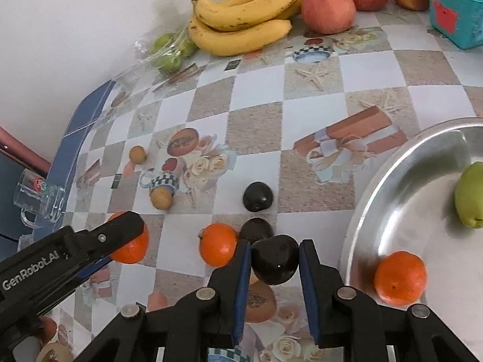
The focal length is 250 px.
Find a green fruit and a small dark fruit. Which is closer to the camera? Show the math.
Green fruit: at (477, 193), depth ≈ 12.4 cm
Small dark fruit: at (258, 195), depth ≈ 20.1 cm
Compare the depths: 12.4 < 20.1
Closer to the camera: green fruit
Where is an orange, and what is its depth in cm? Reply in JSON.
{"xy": [399, 276], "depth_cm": 13.1}
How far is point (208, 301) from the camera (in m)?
0.075
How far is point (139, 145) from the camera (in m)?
0.300
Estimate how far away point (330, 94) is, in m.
0.236
